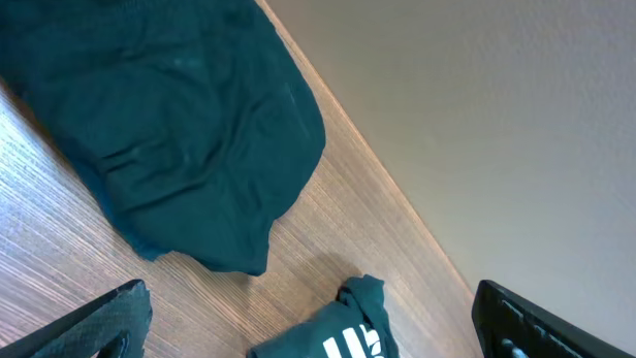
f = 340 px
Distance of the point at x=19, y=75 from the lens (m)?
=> 0.242 meters
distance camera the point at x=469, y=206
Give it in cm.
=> 60.6 centimeters
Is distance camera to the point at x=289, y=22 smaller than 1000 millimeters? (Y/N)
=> Y
